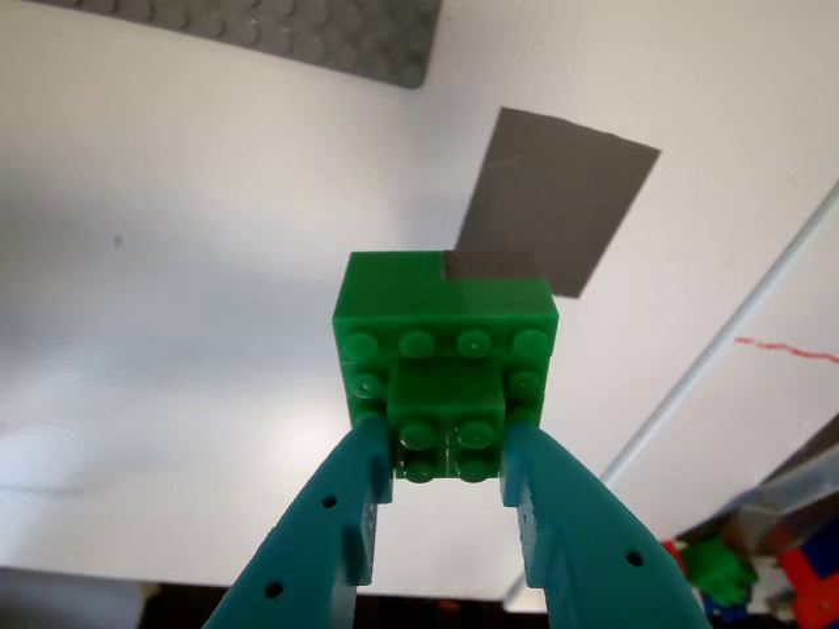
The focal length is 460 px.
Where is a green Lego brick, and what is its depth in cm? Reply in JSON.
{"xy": [724, 575], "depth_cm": 24.4}
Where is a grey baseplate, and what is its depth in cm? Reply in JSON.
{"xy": [380, 39], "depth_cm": 10.5}
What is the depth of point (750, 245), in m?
0.146
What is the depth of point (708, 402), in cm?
19.1
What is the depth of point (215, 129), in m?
0.119
